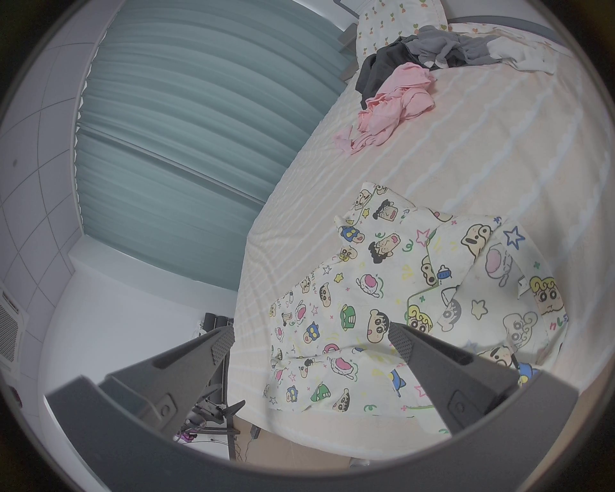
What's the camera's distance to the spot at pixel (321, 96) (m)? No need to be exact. ~1.04 m.
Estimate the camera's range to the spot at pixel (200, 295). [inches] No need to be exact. ~84 in.
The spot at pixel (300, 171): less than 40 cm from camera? No.
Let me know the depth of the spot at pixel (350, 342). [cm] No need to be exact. ~26 cm.
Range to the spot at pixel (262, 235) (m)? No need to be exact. ~1.07 m.
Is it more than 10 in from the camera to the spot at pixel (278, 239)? Yes.
